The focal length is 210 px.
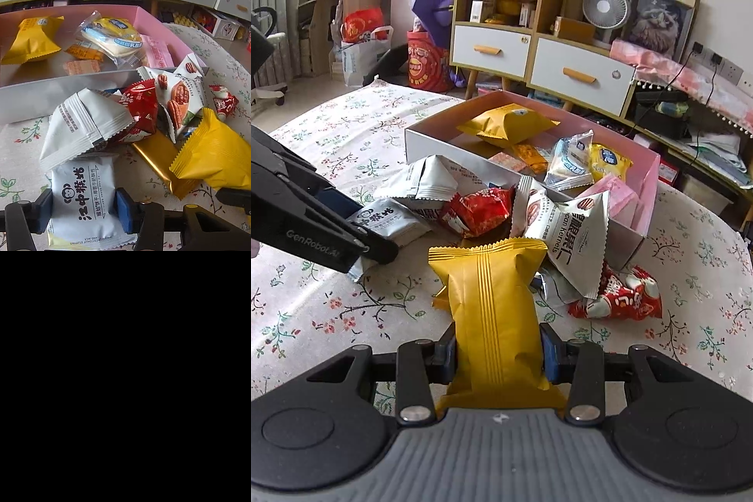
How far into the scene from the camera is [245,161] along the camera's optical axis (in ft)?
0.476

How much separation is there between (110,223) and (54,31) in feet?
0.856

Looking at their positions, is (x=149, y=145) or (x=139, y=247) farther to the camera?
(x=149, y=145)

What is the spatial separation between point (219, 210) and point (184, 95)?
11.3cm

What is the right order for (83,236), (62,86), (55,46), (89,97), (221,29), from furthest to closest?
1. (221,29)
2. (55,46)
3. (62,86)
4. (89,97)
5. (83,236)

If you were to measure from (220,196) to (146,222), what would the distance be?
10.3 cm

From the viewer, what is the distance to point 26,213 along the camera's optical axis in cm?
8.8

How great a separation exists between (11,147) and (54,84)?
0.072 m

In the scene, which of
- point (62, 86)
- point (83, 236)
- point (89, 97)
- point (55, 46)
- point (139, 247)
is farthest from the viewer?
point (55, 46)

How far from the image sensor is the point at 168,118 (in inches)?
7.94

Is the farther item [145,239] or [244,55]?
[244,55]

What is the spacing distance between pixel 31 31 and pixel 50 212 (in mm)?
212

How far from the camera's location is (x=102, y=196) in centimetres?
13.6

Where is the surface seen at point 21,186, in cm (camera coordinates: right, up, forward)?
(-8.6, -5.1, 15.7)

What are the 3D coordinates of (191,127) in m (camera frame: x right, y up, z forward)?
(0.067, -0.001, 0.211)

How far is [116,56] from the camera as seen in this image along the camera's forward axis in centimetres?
25.1

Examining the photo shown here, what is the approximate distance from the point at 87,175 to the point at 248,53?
5.475ft

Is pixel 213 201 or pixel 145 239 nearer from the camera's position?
pixel 145 239

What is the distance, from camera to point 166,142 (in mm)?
200

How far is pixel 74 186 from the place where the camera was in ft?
0.445

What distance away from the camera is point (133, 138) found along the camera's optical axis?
0.179m

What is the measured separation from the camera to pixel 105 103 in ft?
0.507

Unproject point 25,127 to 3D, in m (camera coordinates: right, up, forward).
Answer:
(-0.099, -0.001, 0.194)
